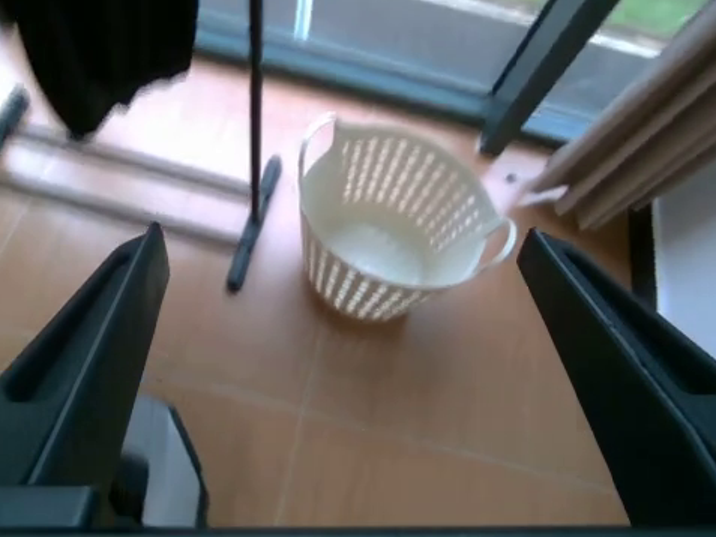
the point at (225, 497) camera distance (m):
1.02
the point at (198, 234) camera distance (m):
1.23
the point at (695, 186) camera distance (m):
1.40
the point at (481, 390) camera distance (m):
1.22
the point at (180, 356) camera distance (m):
1.10
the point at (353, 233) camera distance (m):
1.41
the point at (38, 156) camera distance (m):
1.28
